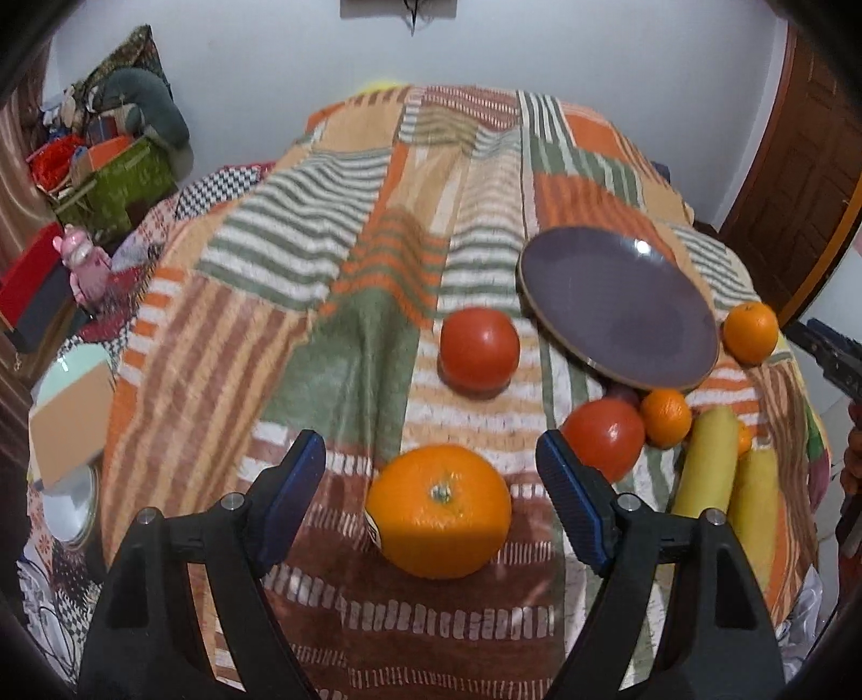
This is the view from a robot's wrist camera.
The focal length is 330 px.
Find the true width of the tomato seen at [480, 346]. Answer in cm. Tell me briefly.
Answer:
The tomato seen at [480, 346] is roughly 4.6 centimeters across.
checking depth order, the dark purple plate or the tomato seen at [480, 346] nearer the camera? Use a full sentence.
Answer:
Between the dark purple plate and the tomato seen at [480, 346], the one closer to the camera is the tomato.
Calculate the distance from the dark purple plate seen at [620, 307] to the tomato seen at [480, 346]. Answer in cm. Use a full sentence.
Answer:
distance from the dark purple plate seen at [620, 307] to the tomato seen at [480, 346] is roughly 15.5 centimeters
